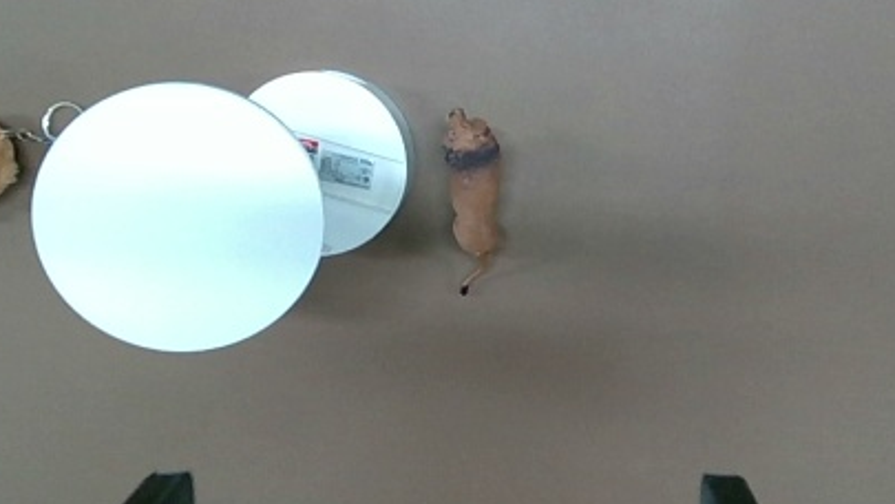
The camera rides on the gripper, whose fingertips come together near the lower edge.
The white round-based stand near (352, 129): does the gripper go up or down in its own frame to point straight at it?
up
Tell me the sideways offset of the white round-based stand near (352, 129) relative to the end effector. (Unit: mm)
85 left
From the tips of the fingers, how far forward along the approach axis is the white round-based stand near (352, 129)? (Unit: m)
0.379
